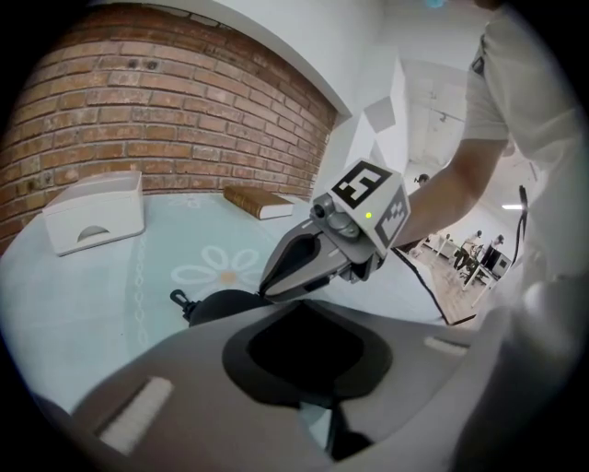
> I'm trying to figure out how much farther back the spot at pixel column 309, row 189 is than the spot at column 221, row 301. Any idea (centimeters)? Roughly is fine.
~91 centimetres
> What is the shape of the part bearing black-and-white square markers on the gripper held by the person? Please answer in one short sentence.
The part bearing the markers is shaped like a cube.
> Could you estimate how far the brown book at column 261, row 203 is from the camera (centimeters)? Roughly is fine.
~39 centimetres
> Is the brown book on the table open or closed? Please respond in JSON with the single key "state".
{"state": "closed"}
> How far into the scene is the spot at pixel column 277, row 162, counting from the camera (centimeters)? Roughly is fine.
~70 centimetres
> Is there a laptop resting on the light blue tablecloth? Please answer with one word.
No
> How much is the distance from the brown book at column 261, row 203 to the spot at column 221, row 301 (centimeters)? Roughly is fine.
~31 centimetres
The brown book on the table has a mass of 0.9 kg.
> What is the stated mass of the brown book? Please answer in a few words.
0.9 kg
